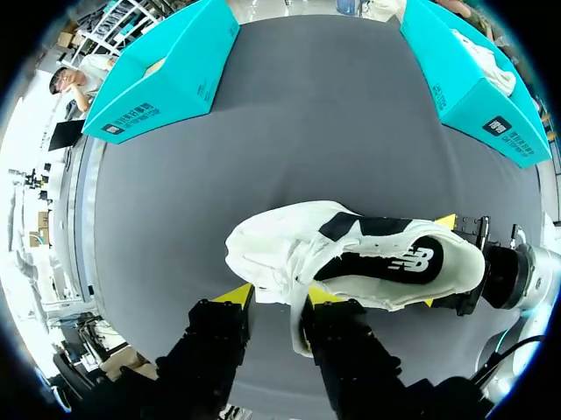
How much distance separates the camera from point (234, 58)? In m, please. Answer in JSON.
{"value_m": 0.272}

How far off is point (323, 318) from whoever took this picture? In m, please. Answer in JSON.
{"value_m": 0.075}

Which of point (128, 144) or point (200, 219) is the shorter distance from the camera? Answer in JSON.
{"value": "point (200, 219)"}

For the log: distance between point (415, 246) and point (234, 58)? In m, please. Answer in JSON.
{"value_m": 0.449}

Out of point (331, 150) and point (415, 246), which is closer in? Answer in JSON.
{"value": "point (415, 246)"}

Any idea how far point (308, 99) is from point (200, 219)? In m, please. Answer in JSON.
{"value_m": 0.249}

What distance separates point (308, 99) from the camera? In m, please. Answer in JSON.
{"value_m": 0.238}

